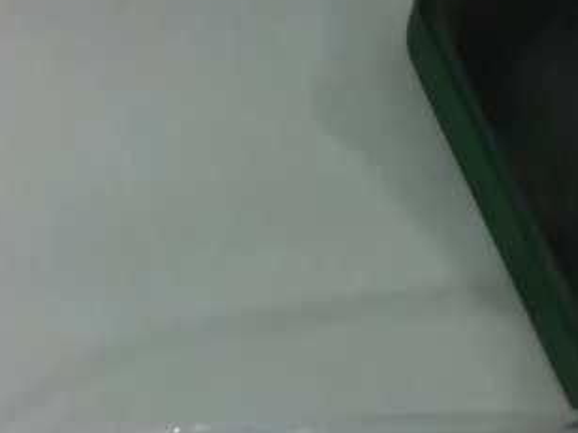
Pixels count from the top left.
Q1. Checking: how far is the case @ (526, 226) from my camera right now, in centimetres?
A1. 22.3 cm

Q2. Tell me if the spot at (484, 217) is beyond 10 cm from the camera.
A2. yes

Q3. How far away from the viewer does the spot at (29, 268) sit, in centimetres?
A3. 21.8 cm

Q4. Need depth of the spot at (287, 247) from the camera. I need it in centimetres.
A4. 22.5 cm

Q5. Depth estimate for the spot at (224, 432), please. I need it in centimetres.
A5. 20.9 cm

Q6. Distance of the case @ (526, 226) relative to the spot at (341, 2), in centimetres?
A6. 6.5 cm

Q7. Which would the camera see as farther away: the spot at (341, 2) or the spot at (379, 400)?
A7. the spot at (341, 2)

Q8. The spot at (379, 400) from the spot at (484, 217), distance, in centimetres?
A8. 4.7 cm

